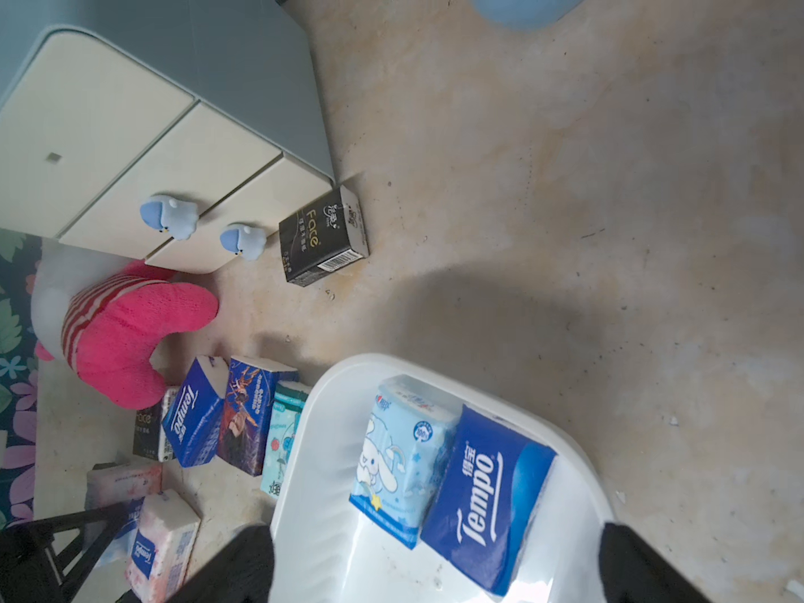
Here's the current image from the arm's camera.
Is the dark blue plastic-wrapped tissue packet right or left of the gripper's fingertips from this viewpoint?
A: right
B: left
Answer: A
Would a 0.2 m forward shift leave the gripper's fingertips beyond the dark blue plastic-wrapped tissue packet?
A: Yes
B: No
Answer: A
